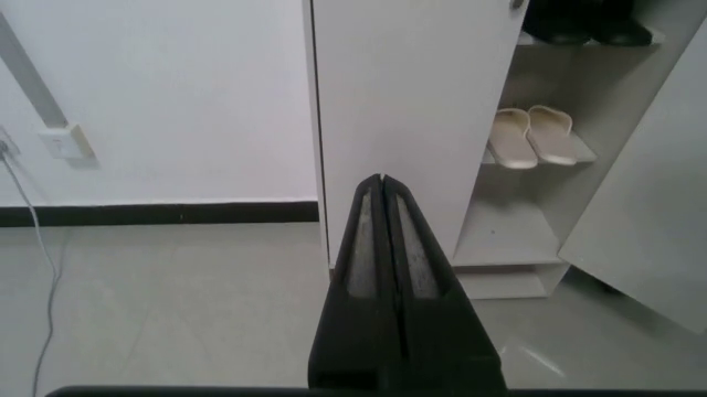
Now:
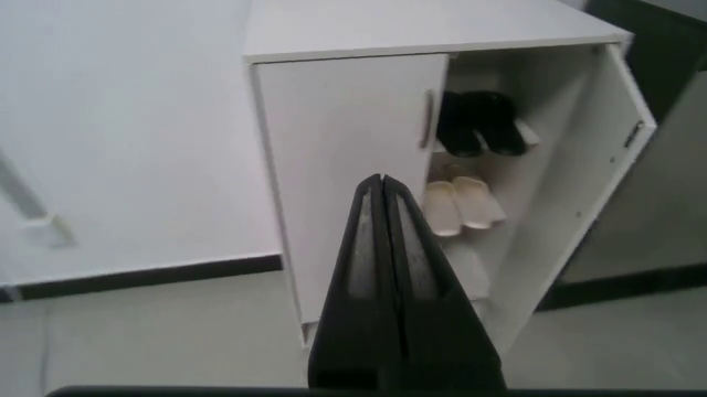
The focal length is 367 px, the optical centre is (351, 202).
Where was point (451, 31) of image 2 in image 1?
out of view
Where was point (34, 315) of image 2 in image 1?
[52, 242]
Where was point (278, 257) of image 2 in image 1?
[316, 205]
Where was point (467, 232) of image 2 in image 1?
[535, 189]
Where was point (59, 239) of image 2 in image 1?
[77, 154]
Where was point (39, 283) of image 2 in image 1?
[59, 208]
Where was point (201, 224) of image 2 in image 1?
[229, 153]
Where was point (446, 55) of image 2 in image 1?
out of view
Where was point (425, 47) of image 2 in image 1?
out of view
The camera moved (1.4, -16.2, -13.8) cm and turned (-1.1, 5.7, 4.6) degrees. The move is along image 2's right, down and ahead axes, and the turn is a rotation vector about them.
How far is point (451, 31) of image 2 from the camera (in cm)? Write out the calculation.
In image 1: out of view, so can't triangulate
Depth by eye ~ 47.7 cm
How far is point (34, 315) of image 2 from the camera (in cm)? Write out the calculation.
In image 1: (52, 242)
Lens distortion: small
Corrected for the turn = (52, 242) rotated by (1.1, -5.7, -4.6) degrees = (-9, 266)
Shift in y = 266 - 315 = -49 px
Pixels from centre = 266 - 202 = 64 px
Depth = (focal length * move down - pixels from centre * move ahead) / shift = (367 * (-16.2) - 64 * (-13.8)) / (-49) = (-5945.4 - (-883.2)) / (-49) = -5062.2 / (-49) = 103.3 cm
